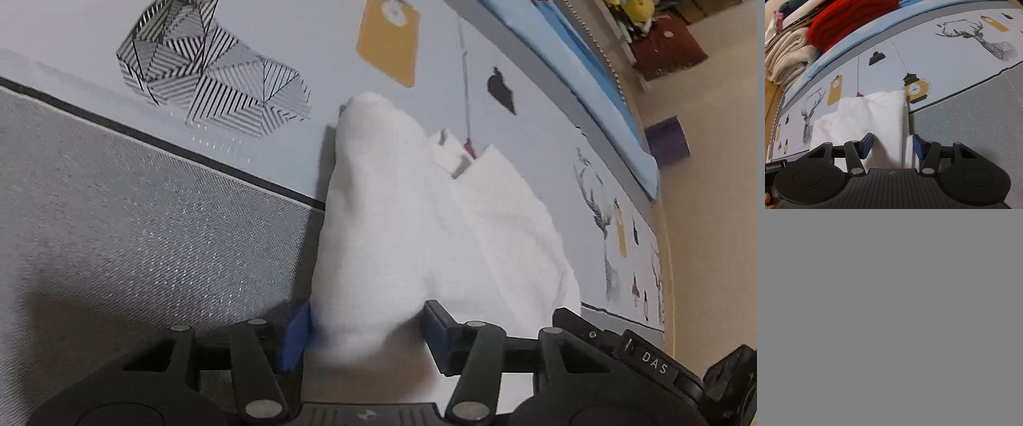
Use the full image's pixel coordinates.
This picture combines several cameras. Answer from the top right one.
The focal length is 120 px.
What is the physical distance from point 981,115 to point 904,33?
36.0 cm

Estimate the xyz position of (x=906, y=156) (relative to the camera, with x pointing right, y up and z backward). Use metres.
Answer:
(0.017, -0.064, -0.147)

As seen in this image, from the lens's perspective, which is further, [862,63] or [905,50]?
[862,63]

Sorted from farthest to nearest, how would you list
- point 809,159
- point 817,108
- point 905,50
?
1. point 817,108
2. point 905,50
3. point 809,159

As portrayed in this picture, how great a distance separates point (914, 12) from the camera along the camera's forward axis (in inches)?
16.05

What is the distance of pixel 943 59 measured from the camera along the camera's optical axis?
0.811 ft

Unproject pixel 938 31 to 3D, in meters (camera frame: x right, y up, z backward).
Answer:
(0.141, 0.236, -0.302)

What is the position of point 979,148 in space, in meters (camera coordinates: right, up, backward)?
(0.133, -0.063, -0.142)

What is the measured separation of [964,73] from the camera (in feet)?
0.686

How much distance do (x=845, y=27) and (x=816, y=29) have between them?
17.5cm

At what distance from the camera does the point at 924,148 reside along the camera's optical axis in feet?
0.310

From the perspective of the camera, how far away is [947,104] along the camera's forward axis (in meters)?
0.198

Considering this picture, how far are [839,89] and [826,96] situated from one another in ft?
0.219

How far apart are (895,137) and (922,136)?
0.194 ft

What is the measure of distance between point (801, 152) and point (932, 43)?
54.9cm

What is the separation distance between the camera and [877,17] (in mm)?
538

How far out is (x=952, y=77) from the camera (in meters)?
0.217

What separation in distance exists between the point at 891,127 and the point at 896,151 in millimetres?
34

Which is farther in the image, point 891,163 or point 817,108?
point 817,108

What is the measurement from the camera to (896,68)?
0.969 feet

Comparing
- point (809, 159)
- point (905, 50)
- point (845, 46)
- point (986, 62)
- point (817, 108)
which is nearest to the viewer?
point (809, 159)

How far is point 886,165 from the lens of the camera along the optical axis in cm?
14.3

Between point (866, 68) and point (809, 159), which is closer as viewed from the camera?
point (809, 159)
